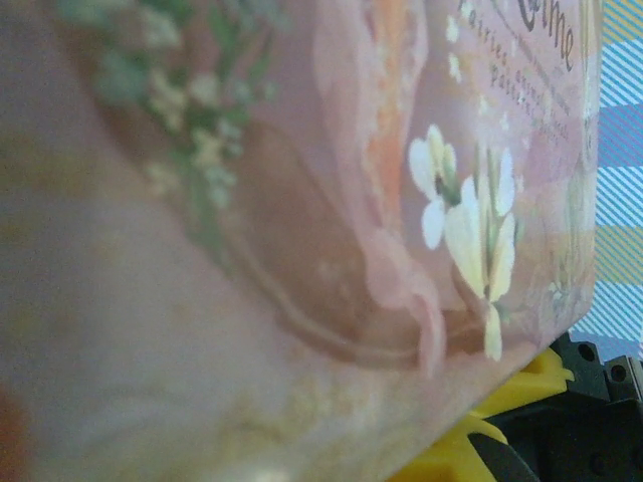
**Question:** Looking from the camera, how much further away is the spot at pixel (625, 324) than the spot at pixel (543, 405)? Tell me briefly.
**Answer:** Approximately 466 mm.

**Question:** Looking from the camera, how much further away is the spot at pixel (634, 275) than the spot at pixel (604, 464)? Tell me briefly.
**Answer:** Approximately 459 mm.

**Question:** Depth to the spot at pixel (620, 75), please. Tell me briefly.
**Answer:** I'd estimate 566 mm.

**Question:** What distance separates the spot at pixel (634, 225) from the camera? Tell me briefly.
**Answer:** Somewhere near 578 mm.

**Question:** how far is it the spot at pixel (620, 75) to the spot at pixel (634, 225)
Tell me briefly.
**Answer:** Somewhere around 219 mm.

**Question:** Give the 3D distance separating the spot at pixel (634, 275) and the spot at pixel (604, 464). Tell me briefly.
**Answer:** approx 599 mm

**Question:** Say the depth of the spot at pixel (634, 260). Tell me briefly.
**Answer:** 583 mm or so.

